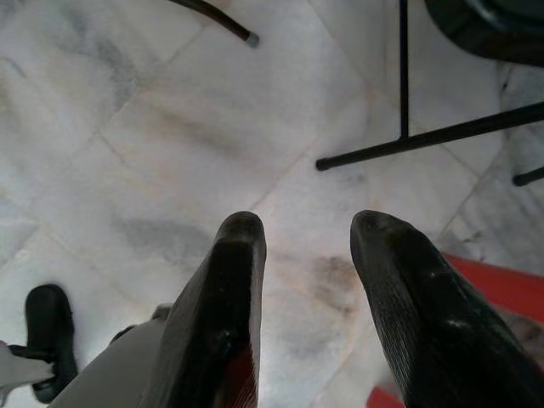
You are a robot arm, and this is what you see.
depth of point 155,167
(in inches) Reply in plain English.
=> The camera is 25.9 inches from point 155,167.
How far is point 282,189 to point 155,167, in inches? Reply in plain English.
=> About 9.8 inches, straight-line.
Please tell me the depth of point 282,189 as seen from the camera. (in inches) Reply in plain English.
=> About 26.7 inches from the camera.
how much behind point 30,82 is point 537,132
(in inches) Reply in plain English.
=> About 4.9 inches.
